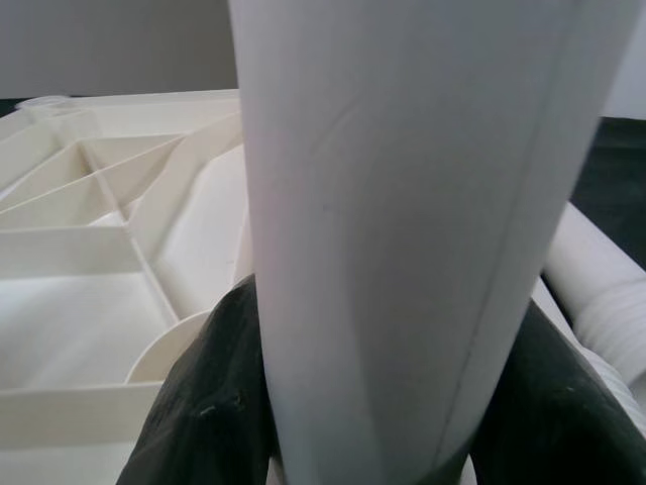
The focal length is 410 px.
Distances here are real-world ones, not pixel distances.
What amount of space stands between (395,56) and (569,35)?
0.064ft

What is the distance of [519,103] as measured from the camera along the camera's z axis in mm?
48

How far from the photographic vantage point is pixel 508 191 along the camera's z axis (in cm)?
5.3

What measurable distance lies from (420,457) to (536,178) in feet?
0.14

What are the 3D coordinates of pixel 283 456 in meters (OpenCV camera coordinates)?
(-0.007, 0.035, 0.065)

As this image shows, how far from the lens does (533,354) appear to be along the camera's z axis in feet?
0.19

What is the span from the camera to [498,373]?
5.8 cm

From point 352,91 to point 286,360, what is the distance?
0.119 ft

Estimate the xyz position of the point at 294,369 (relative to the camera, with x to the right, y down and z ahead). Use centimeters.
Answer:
(-0.4, 1.8, 5.6)

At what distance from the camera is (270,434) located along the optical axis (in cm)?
6.4

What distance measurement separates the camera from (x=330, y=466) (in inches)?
2.37

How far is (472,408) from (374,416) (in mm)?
15

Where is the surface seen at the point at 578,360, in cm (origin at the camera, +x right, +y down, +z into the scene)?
(3.7, 1.8, 5.9)

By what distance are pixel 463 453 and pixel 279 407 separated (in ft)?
0.10

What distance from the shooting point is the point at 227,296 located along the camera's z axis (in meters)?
0.07

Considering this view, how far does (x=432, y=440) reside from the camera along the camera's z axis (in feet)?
0.19

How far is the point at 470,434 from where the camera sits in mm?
61

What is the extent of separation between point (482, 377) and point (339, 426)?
21mm
